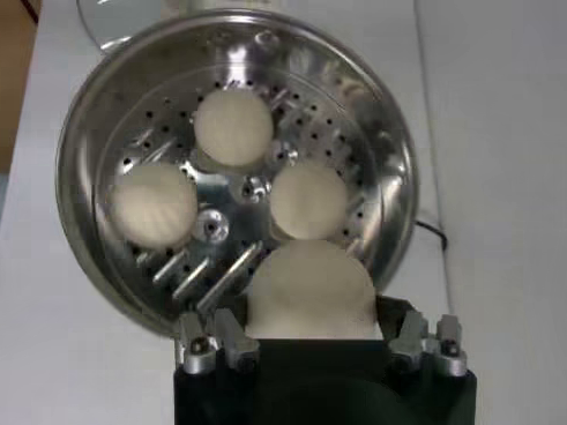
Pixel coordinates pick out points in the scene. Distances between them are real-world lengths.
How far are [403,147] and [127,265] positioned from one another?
269 millimetres

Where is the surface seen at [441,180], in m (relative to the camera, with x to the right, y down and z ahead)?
(0.243, -0.049, 0.580)

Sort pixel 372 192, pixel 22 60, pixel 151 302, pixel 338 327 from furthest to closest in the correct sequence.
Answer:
1. pixel 22 60
2. pixel 372 192
3. pixel 151 302
4. pixel 338 327

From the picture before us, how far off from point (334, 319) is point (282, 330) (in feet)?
0.098

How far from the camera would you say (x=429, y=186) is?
58.7 centimetres

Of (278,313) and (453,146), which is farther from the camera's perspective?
(453,146)

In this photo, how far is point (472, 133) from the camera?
0.518m

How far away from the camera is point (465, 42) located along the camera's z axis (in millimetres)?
552

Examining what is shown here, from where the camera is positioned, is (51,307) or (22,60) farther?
(22,60)

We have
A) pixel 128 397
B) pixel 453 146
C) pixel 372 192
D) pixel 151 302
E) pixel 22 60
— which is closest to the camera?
pixel 151 302

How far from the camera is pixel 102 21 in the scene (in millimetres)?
577

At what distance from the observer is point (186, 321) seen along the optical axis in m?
0.168

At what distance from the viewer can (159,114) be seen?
0.391 metres

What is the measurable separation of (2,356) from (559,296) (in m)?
0.605

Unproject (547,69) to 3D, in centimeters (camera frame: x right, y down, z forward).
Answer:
(28.3, -15.2, 40.0)

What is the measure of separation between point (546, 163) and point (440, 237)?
0.200m

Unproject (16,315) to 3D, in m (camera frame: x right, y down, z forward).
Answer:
(-0.318, 0.123, 0.460)

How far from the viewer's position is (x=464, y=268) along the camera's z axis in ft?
1.676

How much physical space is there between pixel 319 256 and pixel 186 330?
0.323ft

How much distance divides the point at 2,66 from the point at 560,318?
5.521ft

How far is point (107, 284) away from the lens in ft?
0.910

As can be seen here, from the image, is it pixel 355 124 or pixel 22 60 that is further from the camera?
pixel 22 60

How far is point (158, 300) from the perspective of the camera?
34.4 centimetres
